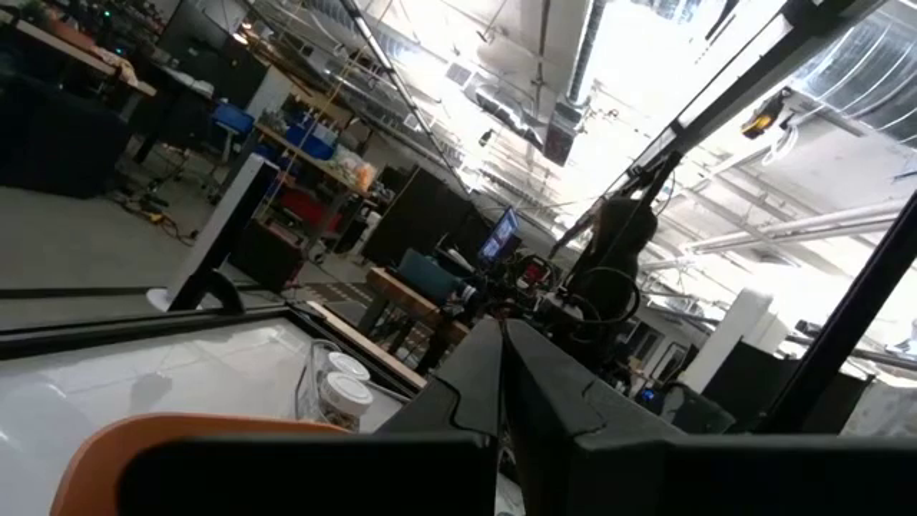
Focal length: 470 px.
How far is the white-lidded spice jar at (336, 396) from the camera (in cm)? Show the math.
True span ≈ 4.2 cm
Opposite edges: (319, 388), (364, 411)
Span in pixels = √((364 − 319)² + (411 − 388)²) = 51 px
Distance = focal length × true span ÷ span in pixels = 470 × 4.2 ÷ 51 = 38.7 cm
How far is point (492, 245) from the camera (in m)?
3.330
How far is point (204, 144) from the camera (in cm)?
439.0
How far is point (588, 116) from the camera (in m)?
4.252
